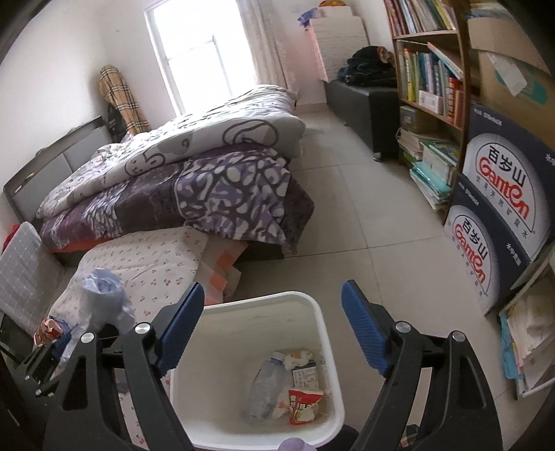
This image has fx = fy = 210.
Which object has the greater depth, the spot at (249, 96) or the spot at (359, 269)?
spot at (249, 96)

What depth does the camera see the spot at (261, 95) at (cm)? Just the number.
119.3

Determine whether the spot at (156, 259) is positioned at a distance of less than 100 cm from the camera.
yes

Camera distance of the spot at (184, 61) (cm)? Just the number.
181.4

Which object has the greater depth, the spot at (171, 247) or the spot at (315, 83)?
spot at (315, 83)

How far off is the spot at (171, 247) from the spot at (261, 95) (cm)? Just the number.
119.2

